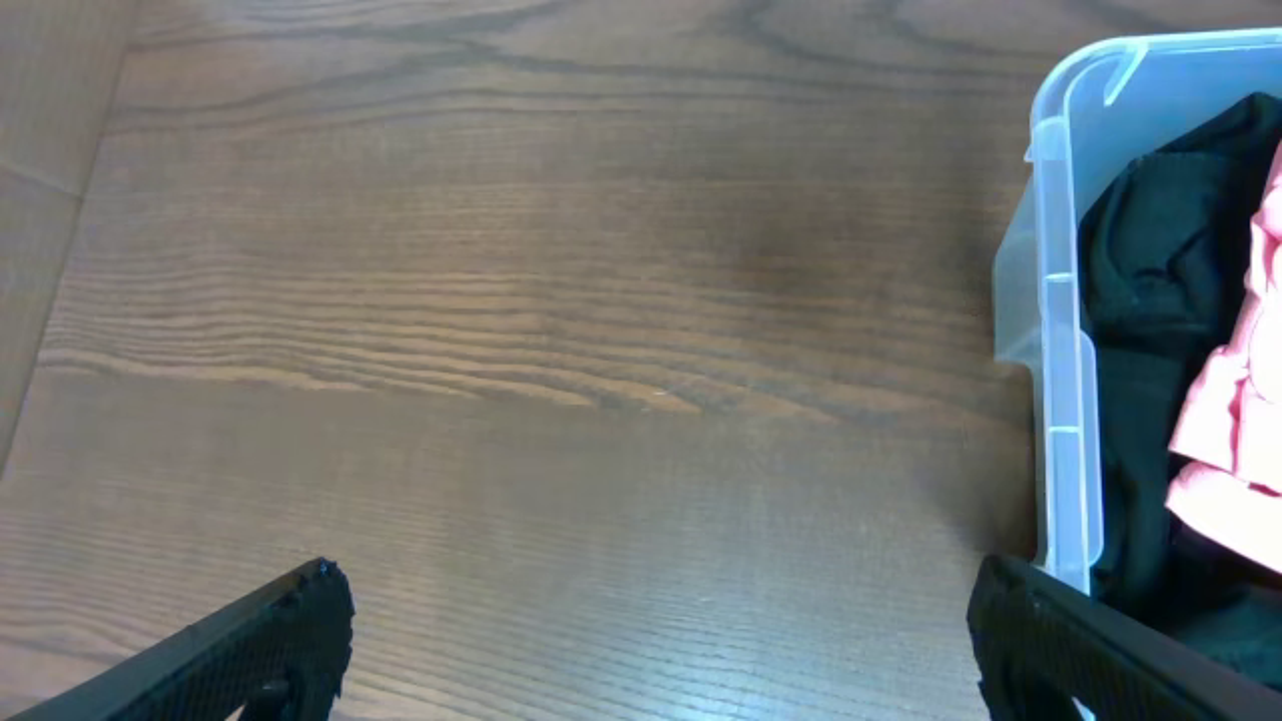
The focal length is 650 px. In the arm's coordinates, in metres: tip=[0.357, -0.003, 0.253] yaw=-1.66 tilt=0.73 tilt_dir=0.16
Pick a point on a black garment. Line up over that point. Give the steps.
Black garment: pixel (1164, 239)
Where the gripper would land: (748, 545)
Gap right in the picture: about 0.170 m
Gap up in the picture: about 0.120 m
Picture right, in the arm's axes = (cos(yaw), sin(yaw)) = (cos(-1.66), sin(-1.66)) = (-0.089, -0.996)
Picture up, in the arm's axes = (-sin(yaw), cos(yaw)) = (0.996, -0.089)
Move = gap right * picture right + gap up * picture up = 0.170 * (-0.089, -0.996) + 0.120 * (0.996, -0.089) = (0.104, -0.180) m
New position = tip + move = (0.357, -0.003) + (0.104, -0.180) = (0.461, -0.183) m
Distance to move = sqrt(0.104^2 + (-0.180)^2) = 0.208 m
Lined up before moving (within 0.02 m)? 0.208 >= 0.02, so no
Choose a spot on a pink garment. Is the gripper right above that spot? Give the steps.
Pink garment: pixel (1222, 497)
Where the gripper would land: (748, 545)
Gap right in the picture: about 0.173 m
Gap up in the picture: about 0.020 m
Picture right, in the arm's axes = (cos(yaw), sin(yaw)) = (cos(-1.66), sin(-1.66)) = (-0.089, -0.996)
Picture up, in the arm's axes = (-sin(yaw), cos(yaw)) = (0.996, -0.089)
Move = gap right * picture right + gap up * picture up = 0.173 * (-0.089, -0.996) + 0.020 * (0.996, -0.089) = (0.005, -0.174) m
New position = tip + move = (0.357, -0.003) + (0.005, -0.174) = (0.362, -0.177) m
Distance to move = sqrt(0.005^2 + (-0.174)^2) = 0.174 m
Lined up (within 0.02 m)? 0.174 >= 0.02, so no
